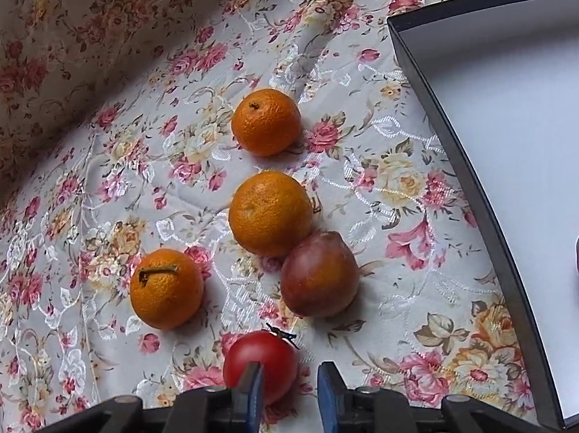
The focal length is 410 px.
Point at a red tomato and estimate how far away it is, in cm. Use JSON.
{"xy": [259, 346], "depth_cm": 17.8}
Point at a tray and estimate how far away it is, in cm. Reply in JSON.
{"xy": [571, 98], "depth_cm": 17.8}
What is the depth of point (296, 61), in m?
0.247
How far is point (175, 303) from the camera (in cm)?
20.4
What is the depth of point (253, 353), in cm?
17.7
